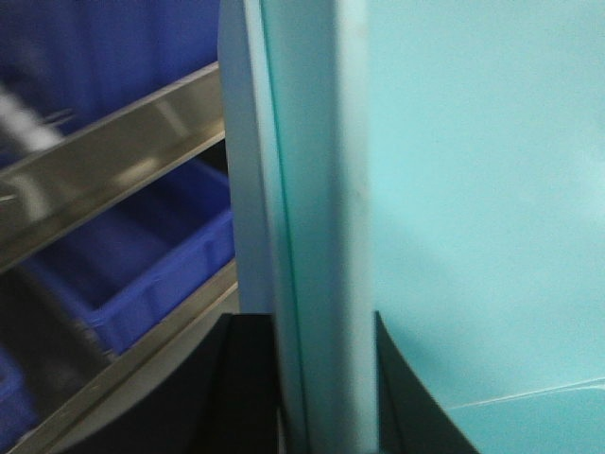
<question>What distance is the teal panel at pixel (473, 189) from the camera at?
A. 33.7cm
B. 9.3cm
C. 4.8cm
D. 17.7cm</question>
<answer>D</answer>
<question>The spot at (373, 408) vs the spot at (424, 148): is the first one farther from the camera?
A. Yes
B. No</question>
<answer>B</answer>
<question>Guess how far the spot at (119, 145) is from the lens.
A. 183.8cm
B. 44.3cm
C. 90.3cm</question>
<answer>B</answer>
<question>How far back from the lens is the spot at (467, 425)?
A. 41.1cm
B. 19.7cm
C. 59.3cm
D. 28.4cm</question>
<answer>B</answer>
